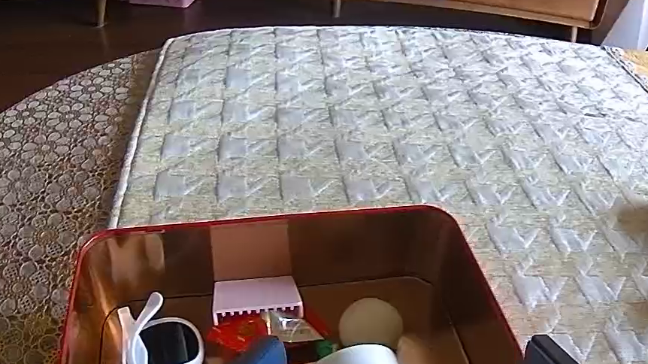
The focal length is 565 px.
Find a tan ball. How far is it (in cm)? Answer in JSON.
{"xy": [370, 322], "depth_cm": 26.2}
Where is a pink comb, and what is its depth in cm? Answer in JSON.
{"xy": [257, 295], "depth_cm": 26.0}
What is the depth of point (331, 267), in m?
0.29
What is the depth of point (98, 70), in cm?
46.8
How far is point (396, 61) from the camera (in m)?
0.53
